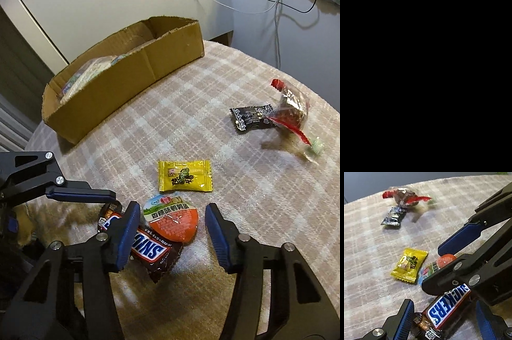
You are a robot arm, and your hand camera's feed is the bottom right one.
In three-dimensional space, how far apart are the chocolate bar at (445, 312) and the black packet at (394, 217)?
163 millimetres

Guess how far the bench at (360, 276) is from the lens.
171 millimetres

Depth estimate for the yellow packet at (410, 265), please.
169 millimetres

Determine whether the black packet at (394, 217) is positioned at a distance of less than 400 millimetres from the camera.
yes

